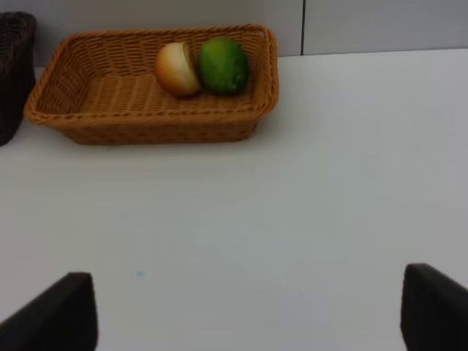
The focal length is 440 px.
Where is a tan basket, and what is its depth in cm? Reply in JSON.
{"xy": [98, 93], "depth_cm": 58.5}
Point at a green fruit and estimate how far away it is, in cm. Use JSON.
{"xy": [223, 62], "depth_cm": 52.2}
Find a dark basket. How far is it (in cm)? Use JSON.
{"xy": [17, 25], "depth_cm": 56.6}
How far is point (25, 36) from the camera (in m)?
0.533
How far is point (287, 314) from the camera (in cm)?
36.4
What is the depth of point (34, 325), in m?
0.090
